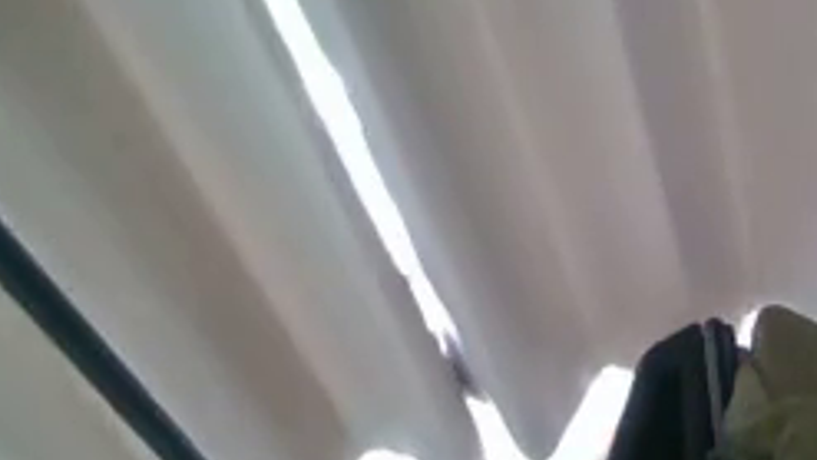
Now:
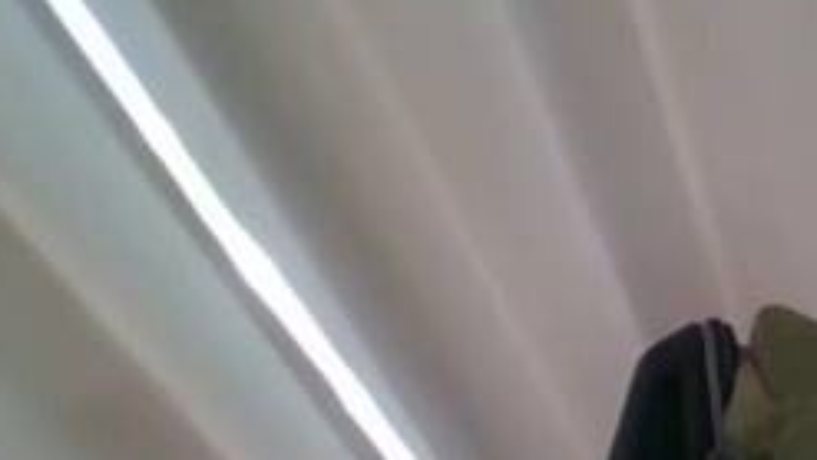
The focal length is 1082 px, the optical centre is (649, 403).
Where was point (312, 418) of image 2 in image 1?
[232, 19]
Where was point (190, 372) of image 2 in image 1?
out of view
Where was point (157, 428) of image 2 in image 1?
[57, 22]
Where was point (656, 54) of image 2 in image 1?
out of view
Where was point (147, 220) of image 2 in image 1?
out of view
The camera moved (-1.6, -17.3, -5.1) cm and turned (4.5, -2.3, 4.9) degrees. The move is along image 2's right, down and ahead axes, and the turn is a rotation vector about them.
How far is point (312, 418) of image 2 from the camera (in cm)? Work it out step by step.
Match in image 1: (232, 19)
Lens distortion: small
Corrected for the turn = (232, 19) rotated by (-4.5, 2.3, -4.9) degrees = (264, 150)
Disparity in y = 150 - 418 = -268 px
Pixels from centre = 150 - 403 = -253 px
Depth = (focal length * move down - pixels from centre * move ahead) / disparity = (1082 * (-17.3) - (-253) * (-5.1)) / (-268) = (-18718.6 - 1290.3) / (-268) = -20008.9 / (-268) = 74.7 cm
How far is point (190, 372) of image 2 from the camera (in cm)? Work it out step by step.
Match in image 1: out of view, so can't triangulate
Depth: about 72.8 cm
